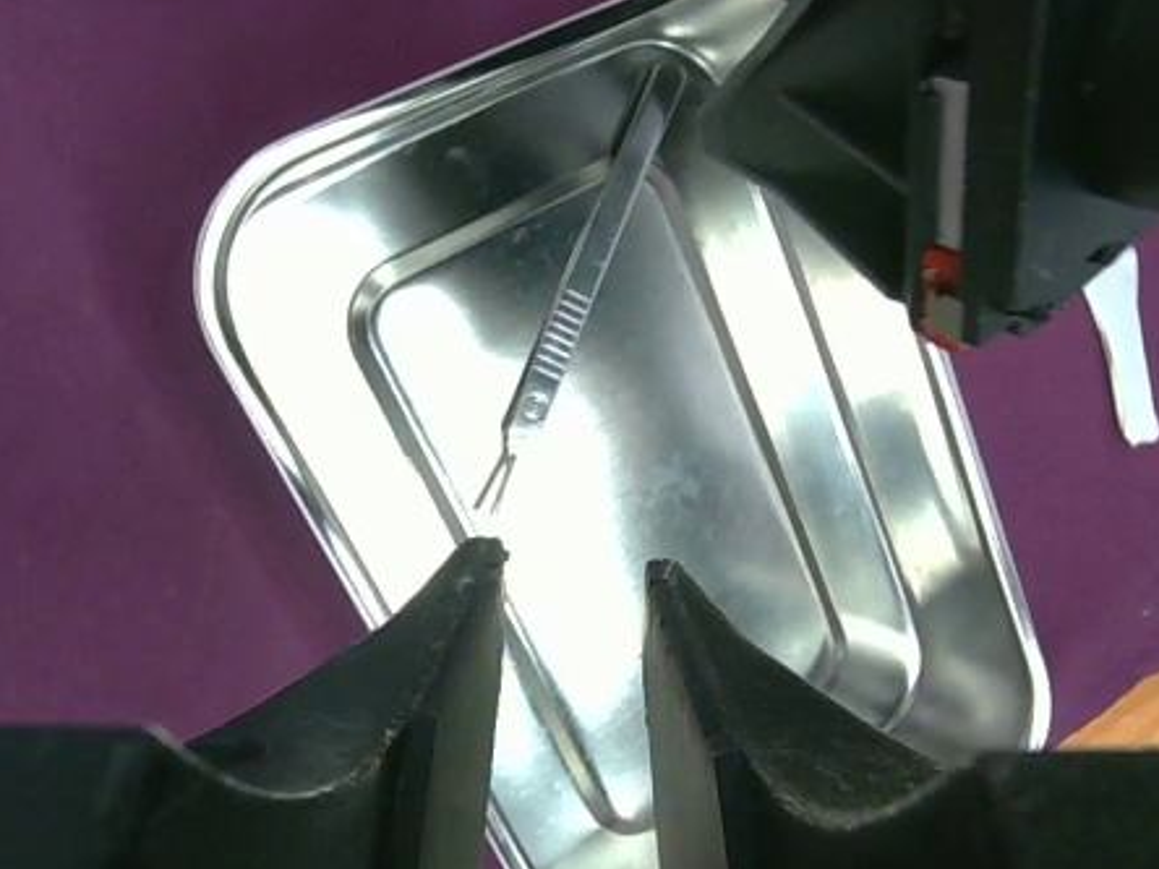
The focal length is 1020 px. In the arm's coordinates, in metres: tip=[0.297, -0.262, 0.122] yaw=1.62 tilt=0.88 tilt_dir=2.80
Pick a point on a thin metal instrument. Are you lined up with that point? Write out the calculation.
Thin metal instrument: at (659, 95)
Spot straight below the gripper: (388, 485)
Gap right in the image ~ 0.069 m
Gap up in the image ~ 0.100 m
Image right, in the arm's axes = (cos(yaw), sin(yaw)) = (cos(1.62), sin(1.62)) = (-0.049, 0.999)
Image up, in the arm's axes = (-sin(yaw), cos(yaw)) = (-0.999, -0.049)
Move = gap right * image right + gap up * image up = 0.069 * (-0.049, 0.999) + 0.100 * (-0.999, -0.049) = (-0.103, 0.064) m
New position = tip + move = (0.297, -0.262) + (-0.103, 0.064) = (0.194, -0.198) m
Length of the move = sqrt((-0.103)**2 + 0.064**2) = 0.121 m
Lined up (within 0.02 m)? 0.121 >= 0.02, so no
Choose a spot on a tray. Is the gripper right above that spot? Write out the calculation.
Tray: at (758, 429)
Spot straight below the gripper: (388, 485)
Gap right in the image ~ 0.107 m
Gap up in the image ~ 0.013 m
Image right, in the arm's axes = (cos(yaw), sin(yaw)) = (cos(1.62), sin(1.62)) = (-0.049, 0.999)
Image up, in the arm's axes = (-sin(yaw), cos(yaw)) = (-0.999, -0.049)
Move = gap right * image right + gap up * image up = 0.107 * (-0.049, 0.999) + 0.013 * (-0.999, -0.049) = (-0.018, 0.106) m
New position = tip + move = (0.297, -0.262) + (-0.018, 0.106) = (0.279, -0.156) m
Length of the move = sqrt((-0.018)**2 + 0.106**2) = 0.108 m
Lined up (within 0.02 m)? 0.108 >= 0.02, so no
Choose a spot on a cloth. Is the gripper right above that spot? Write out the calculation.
Cloth: at (16, 32)
Spot straight below the gripper: (388, 485)
Gap right in the image ~ -0.077 m
Gap up in the image ~ 0.094 m
Image right, in the arm's axes = (cos(yaw), sin(yaw)) = (cos(1.62), sin(1.62)) = (-0.049, 0.999)
Image up, in the arm's axes = (-sin(yaw), cos(yaw)) = (-0.999, -0.049)
Move = gap right * image right + gap up * image up = -0.077 * (-0.049, 0.999) + 0.094 * (-0.999, -0.049) = (-0.090, -0.082) m
New position = tip + move = (0.297, -0.262) + (-0.090, -0.082) = (0.207, -0.344) m
Length of the move = sqrt((-0.090)**2 + (-0.082)**2) = 0.122 m
Lined up (within 0.02 m)? 0.122 >= 0.02, so no
